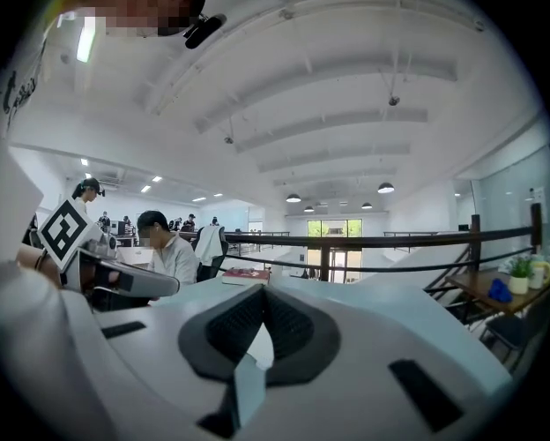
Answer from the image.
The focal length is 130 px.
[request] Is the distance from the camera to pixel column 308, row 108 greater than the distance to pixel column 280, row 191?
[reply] Nope
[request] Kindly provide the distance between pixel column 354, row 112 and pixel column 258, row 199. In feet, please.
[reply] 14.3
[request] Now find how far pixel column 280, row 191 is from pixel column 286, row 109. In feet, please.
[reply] 14.1
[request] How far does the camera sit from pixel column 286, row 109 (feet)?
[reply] 8.6
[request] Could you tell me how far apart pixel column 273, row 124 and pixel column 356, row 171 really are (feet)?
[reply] 12.4
